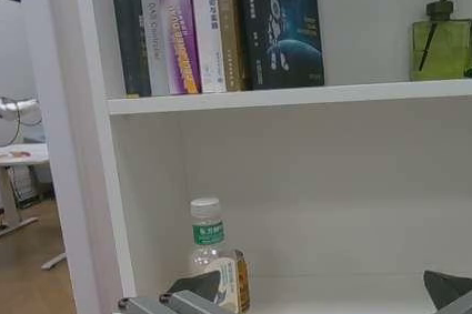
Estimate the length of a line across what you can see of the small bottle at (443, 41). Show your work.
True size ≈ 8.5 cm
Endpoints: (412, 40), (470, 42)
Size in the image = √((470 - 412)² + (42 - 40)²) = 58 px
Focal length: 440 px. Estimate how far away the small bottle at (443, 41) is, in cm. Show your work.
Depth = focal length · true size / size in the image = 440 · 8.5 / 58 = 64.5 cm
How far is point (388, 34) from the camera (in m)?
0.675
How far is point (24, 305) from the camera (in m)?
2.275
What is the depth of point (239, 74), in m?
0.527
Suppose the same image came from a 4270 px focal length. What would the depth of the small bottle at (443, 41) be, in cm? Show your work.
Depth = focal length · true size / size in the image = 4270 · 8.5 / 58 = 625.8 cm
